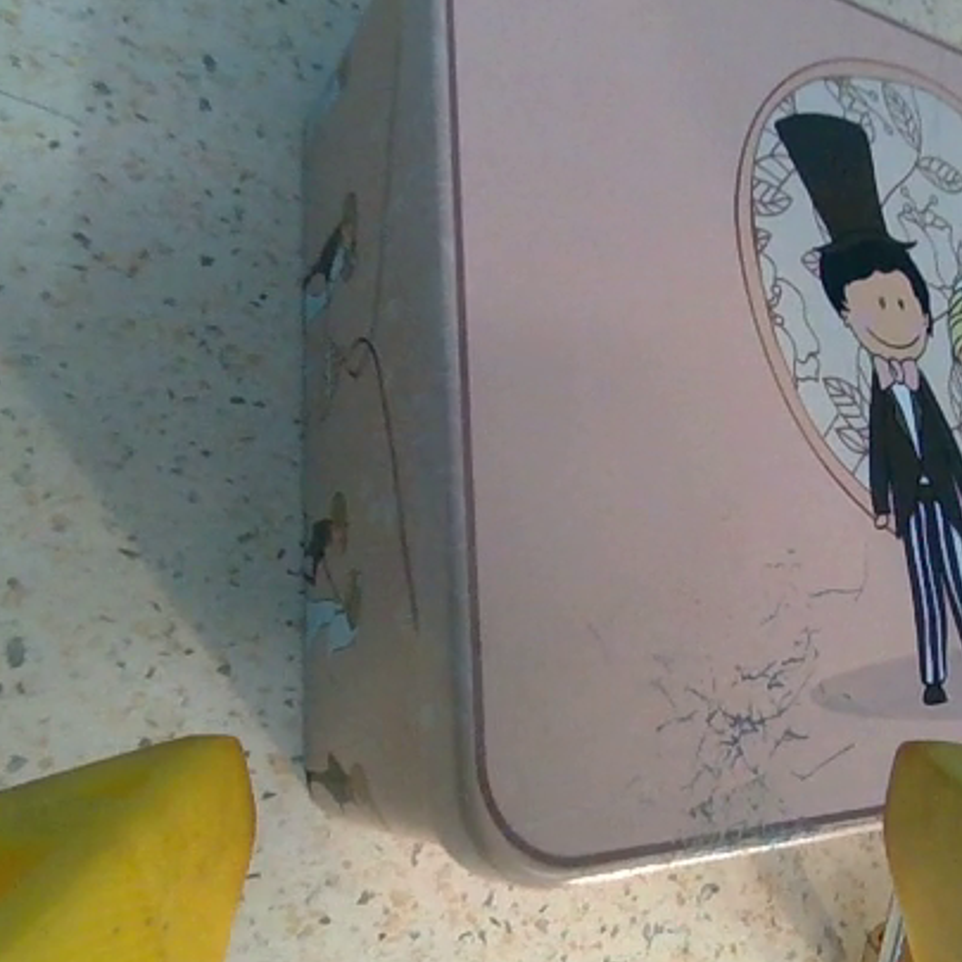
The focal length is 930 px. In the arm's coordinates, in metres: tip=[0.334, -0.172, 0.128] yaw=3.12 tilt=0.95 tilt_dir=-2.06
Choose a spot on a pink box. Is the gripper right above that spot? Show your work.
Pink box: pixel (773, 433)
Going straight down, the gripper lands at: (421, 785)
Gap right in the picture ≈ 0.062 m
Gap up in the picture ≈ 0.059 m
Picture right, in the arm's axes = (cos(yaw), sin(yaw)) = (cos(3.12), sin(3.12)) = (-1.000, 0.022)
Picture up, in the arm's axes = (-sin(yaw), cos(yaw)) = (-0.022, -1.000)
Move = gap right × picture right + gap up × picture up = 0.062 × (-1.000, 0.022) + 0.059 × (-0.022, -1.000) = (-0.063, -0.058) m
Target = tip + move = (0.334, -0.172) + (-0.063, -0.058) = (0.271, -0.230) m
Distance to move = √((-0.063)² + (-0.058)²) = 0.086 m
Lined up (within 0.02 m)? 0.086 ≥ 0.02, so no
